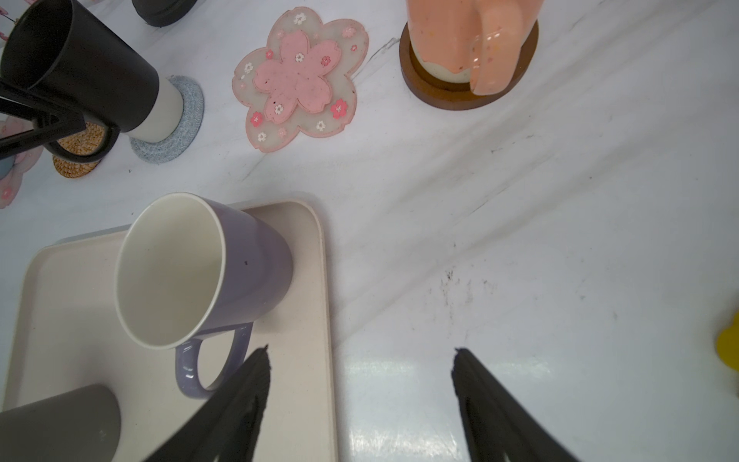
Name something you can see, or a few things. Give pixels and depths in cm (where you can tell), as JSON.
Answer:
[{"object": "grey-blue coaster", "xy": [192, 116], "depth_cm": 29.2}, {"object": "dark brown disc", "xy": [459, 95], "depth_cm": 20.9}, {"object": "purple mug", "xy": [199, 268]}]

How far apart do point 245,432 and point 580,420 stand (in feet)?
0.654

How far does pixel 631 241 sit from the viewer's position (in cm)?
17.1

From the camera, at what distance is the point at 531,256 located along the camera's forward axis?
0.184m

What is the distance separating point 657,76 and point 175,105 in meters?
0.430

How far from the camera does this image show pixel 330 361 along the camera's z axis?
0.657 feet

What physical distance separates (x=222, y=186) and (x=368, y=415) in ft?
0.782

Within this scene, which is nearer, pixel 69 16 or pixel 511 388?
pixel 511 388

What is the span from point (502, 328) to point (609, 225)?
9.7cm

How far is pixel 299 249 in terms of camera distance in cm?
23.0

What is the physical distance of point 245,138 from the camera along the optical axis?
10.76 inches

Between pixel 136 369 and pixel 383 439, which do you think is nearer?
pixel 383 439

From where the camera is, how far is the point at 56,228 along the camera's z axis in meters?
0.328

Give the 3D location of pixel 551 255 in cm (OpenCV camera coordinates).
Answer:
(13.5, 2.5, 18.1)

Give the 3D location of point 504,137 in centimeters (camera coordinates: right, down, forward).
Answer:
(11.4, -6.0, 20.4)

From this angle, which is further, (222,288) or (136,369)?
(136,369)

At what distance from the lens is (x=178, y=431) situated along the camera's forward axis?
6.0 cm

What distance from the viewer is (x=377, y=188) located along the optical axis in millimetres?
224
